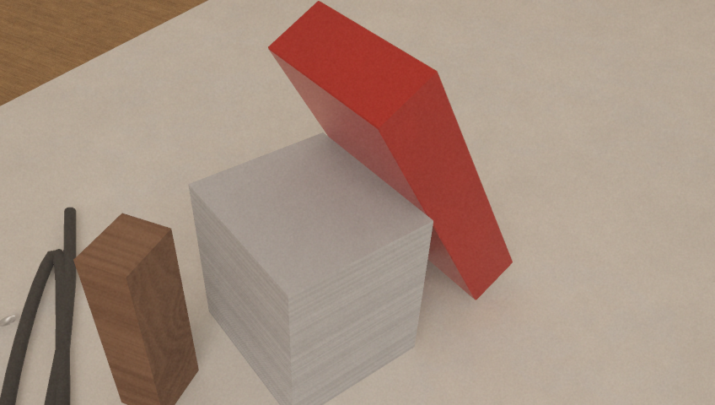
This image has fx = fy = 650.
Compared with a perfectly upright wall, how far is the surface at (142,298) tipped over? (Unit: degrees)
0
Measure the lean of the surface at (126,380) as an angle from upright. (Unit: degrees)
0
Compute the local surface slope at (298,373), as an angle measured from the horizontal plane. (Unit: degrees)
90
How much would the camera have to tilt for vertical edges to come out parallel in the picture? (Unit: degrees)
40
